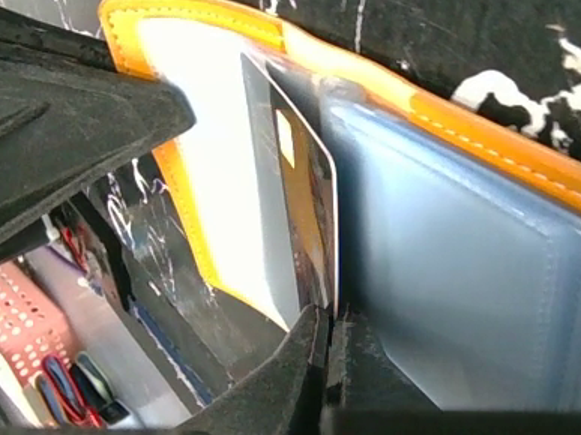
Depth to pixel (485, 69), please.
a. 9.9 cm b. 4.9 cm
a
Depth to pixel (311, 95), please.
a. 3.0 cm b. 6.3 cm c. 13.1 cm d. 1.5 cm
c
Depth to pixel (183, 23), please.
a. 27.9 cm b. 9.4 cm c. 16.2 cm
c
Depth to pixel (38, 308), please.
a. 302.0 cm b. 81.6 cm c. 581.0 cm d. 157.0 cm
b
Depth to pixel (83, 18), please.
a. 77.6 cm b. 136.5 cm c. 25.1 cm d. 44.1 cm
c
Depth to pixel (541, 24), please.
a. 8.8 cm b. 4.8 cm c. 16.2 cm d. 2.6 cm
a
